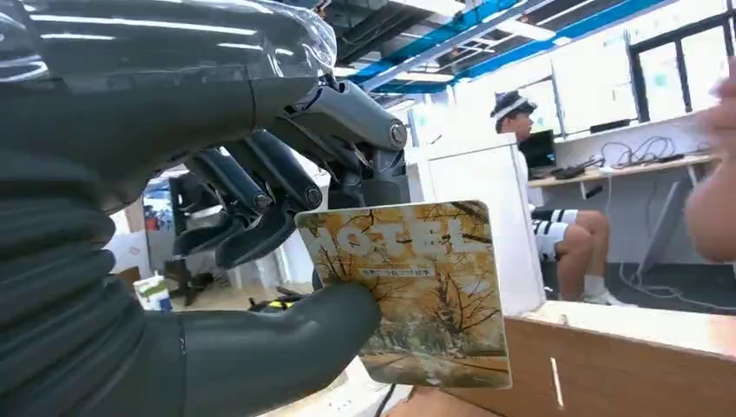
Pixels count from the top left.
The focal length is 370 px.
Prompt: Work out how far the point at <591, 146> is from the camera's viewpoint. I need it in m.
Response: It's 2.228 m away.

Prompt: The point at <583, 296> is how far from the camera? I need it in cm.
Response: Roughly 168.2 cm from the viewpoint.

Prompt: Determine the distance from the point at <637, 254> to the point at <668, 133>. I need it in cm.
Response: approx 67.4 cm

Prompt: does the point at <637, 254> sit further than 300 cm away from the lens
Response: no

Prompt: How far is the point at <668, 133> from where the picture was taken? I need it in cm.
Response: Its depth is about 193.3 cm.

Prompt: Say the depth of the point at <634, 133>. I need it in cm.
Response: I'd say 204.9 cm.

